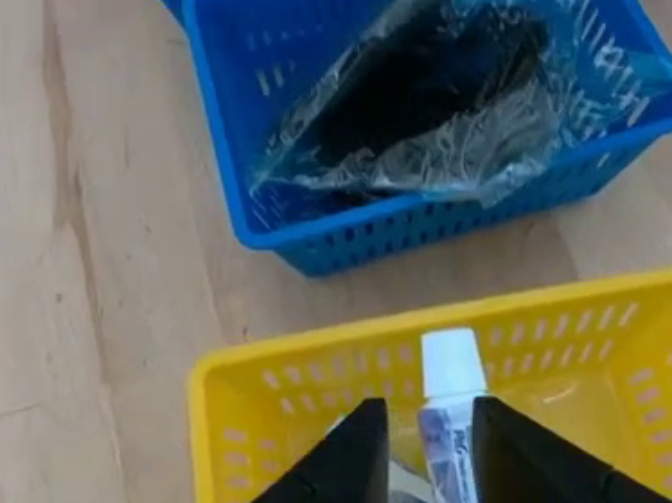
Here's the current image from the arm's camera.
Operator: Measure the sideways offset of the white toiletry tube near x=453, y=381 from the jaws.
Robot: 1.1 cm right
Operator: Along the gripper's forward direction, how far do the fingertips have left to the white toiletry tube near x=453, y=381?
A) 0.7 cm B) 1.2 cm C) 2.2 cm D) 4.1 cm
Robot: D
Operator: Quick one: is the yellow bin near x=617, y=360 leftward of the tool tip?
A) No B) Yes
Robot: A
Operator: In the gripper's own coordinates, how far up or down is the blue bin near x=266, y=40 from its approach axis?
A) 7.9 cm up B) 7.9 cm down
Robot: A
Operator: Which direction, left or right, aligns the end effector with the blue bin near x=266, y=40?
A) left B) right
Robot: A
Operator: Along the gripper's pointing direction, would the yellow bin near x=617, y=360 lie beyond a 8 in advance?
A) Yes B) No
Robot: B
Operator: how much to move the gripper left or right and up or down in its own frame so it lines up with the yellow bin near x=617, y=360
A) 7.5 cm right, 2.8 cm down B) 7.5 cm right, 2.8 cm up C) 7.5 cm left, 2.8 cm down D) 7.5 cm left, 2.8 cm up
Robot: A
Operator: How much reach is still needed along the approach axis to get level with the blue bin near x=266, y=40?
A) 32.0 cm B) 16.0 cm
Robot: B
